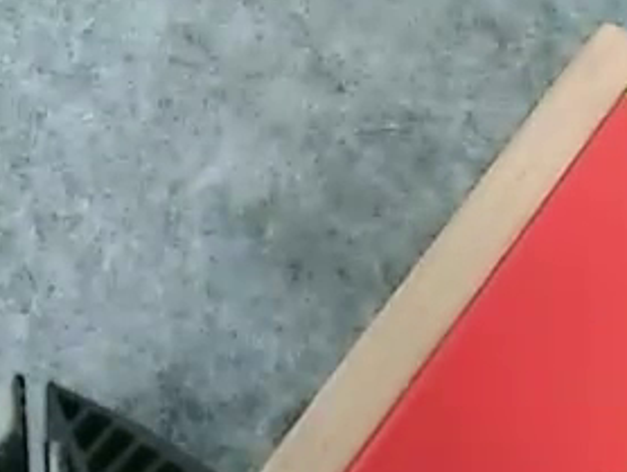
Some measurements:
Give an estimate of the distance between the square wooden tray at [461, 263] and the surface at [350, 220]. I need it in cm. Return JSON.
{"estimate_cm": 2.0}
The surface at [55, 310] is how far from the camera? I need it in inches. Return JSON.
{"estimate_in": 6.4}
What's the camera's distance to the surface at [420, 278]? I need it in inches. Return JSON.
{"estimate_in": 6.9}
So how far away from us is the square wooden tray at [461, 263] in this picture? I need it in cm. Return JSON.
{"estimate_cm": 17.6}
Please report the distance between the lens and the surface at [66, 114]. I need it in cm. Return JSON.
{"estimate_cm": 17.5}
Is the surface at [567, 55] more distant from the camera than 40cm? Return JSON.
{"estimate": false}
